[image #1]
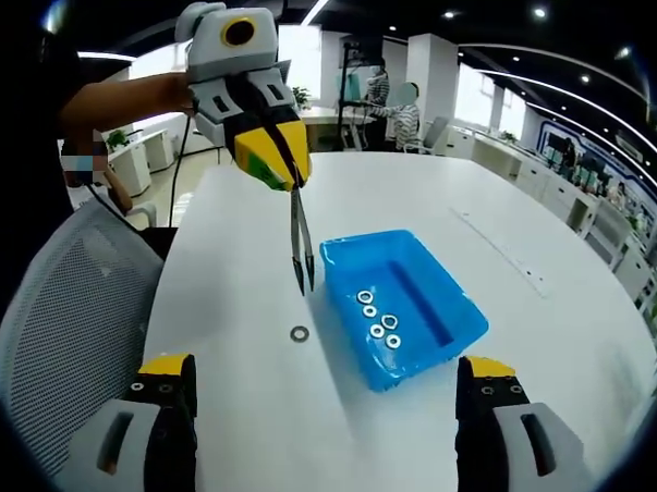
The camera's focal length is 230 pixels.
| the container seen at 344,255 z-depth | 27.6 centimetres |
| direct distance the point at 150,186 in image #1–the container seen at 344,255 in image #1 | 355.8 centimetres |
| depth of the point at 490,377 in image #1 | 6.9 centimetres |
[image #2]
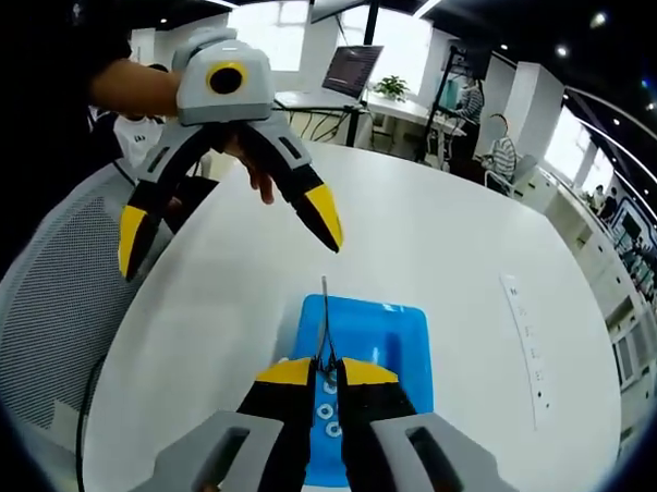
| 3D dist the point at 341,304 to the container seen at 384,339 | 7.5 centimetres |
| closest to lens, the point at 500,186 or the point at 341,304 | the point at 341,304 |
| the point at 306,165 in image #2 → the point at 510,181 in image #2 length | 218.2 centimetres |
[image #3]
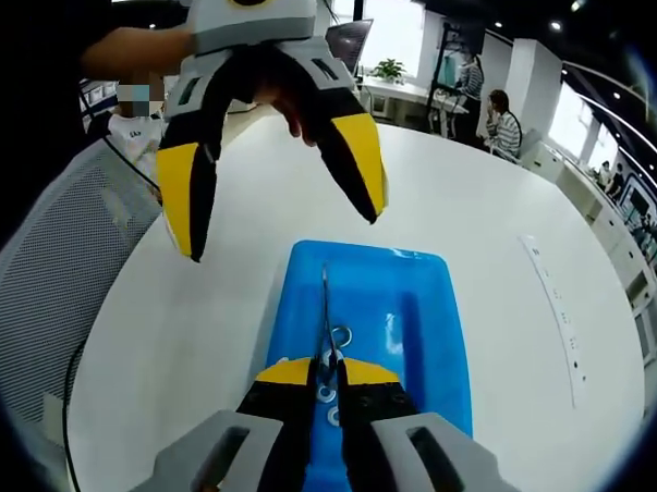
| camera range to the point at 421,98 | 156.0 centimetres |
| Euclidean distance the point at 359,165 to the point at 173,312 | 20.2 centimetres |
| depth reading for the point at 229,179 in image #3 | 33.8 centimetres |
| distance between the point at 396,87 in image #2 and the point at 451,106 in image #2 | 143.1 centimetres |
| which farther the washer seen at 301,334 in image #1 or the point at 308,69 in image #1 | the point at 308,69 in image #1 |
